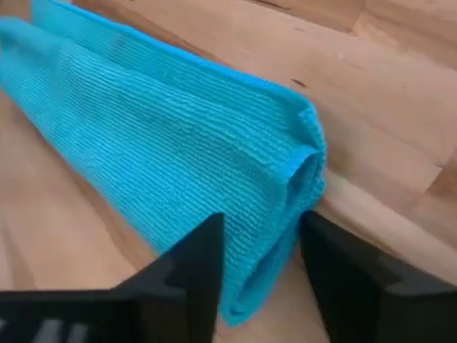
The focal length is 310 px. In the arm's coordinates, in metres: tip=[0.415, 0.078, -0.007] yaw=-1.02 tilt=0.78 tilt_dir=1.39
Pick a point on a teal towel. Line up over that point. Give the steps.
Teal towel: pixel (166, 143)
Going straight down, the gripper lands at: (268, 225)
Offset right in the picture ≈ -0.040 m
Offset up in the picture ≈ 0.032 m
Picture right, in the arm's axes = (cos(yaw), sin(yaw)) = (cos(-1.02), sin(-1.02)) = (0.523, -0.852)
Picture up, in the arm's axes = (-sin(yaw), cos(yaw)) = (0.852, 0.523)
Move = offset right × picture right + offset up × picture up = -0.040 × (0.523, -0.852) + 0.032 × (0.852, 0.523) = (0.006, 0.051) m
Target = tip + move = (0.415, 0.078) + (0.006, 0.051) = (0.421, 0.129) m
Distance to move = √(0.006² + 0.051²) = 0.051 m
Already lined up (within 0.02 m)? 0.051 ≥ 0.02, so no
